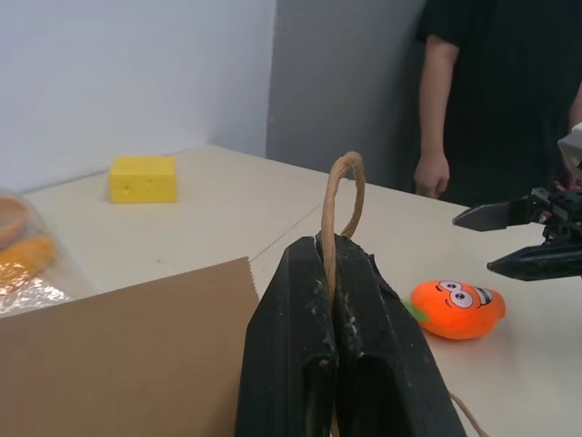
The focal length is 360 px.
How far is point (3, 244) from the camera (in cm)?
35.6
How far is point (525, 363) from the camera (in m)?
0.334
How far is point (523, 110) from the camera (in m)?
0.850
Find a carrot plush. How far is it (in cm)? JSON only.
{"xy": [461, 311], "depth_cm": 32.7}
